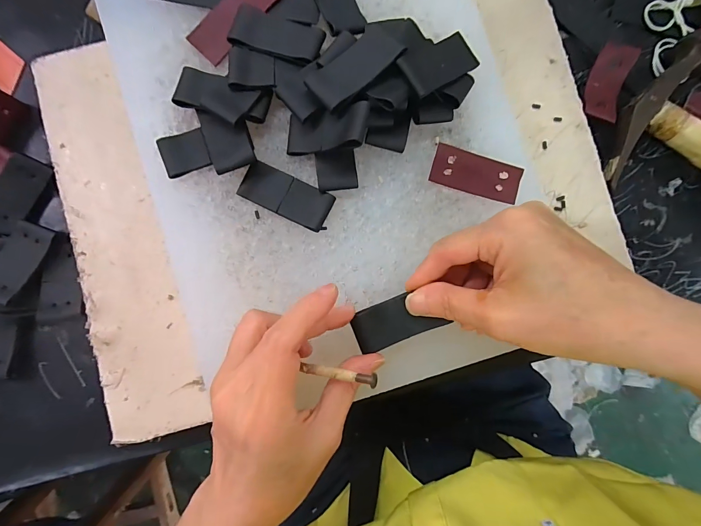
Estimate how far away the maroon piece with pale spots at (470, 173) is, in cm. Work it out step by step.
Endpoints: (433, 161), (519, 188)
True span ~ 6.1 cm
Span in the image = sqrt((519 - 433)**2 + (188 - 161)**2) = 90 px
Focal length ~ 340 px
Distance from the camera = focal length * true span / span in the image = 340 * 6.1 / 90 = 23.0 cm
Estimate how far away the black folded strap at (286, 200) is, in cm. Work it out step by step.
Endpoints: (244, 175), (328, 215)
True span ~ 6.2 cm
Span in the image = sqrt((328 - 244)**2 + (215 - 175)**2) = 93 px
Distance from the camera = focal length * true span / span in the image = 340 * 6.2 / 93 = 22.7 cm
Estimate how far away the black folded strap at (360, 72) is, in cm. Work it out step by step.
Endpoints: (316, 96), (392, 36)
True span ~ 5.9 cm
Span in the image = sqrt((392 - 316)**2 + (96 - 36)**2) = 97 px
Distance from the camera = focal length * true span / span in the image = 340 * 5.9 / 97 = 20.7 cm
